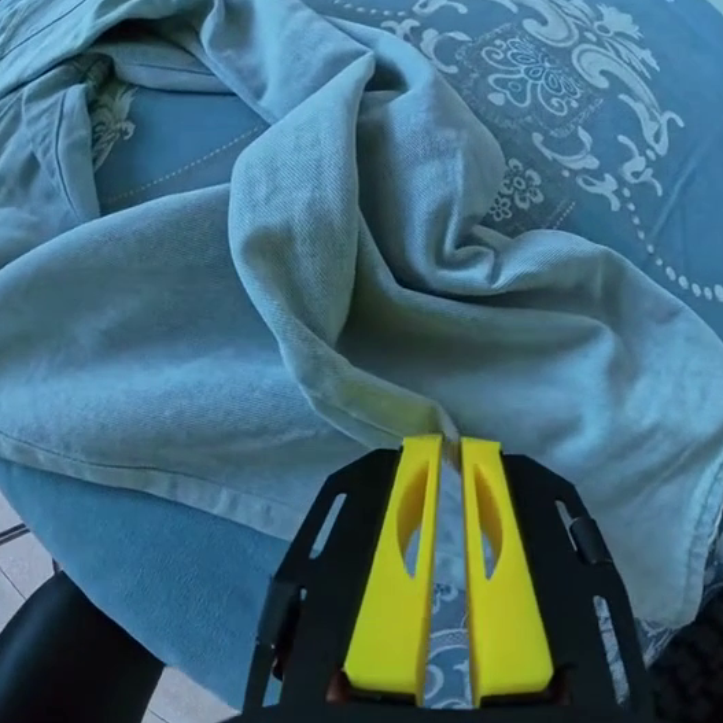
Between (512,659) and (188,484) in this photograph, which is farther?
(188,484)

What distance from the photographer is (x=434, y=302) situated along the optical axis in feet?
0.598

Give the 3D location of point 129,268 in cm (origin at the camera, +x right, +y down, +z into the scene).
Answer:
(-12.8, -5.5, 19.6)

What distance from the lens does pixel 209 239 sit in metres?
0.196

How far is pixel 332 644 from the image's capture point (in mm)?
56

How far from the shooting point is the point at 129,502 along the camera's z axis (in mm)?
196

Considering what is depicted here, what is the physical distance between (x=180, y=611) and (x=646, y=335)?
1.080 feet

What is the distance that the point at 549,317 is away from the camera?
18.7 centimetres

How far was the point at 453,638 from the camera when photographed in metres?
0.184

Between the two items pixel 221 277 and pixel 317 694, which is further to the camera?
pixel 221 277

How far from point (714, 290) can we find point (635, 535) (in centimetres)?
20.1

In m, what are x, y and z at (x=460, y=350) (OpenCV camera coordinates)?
(0.049, -0.006, 0.192)

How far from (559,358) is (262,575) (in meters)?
0.202

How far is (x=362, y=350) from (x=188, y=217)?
117 millimetres

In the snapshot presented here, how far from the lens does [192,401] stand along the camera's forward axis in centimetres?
19.0

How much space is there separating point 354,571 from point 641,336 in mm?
222

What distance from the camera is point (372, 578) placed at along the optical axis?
0.224 ft

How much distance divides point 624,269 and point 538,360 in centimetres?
8.0

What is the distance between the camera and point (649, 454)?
17.9cm

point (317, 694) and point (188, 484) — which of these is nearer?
point (317, 694)

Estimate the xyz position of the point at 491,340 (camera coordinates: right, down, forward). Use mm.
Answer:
(65, -12, 189)
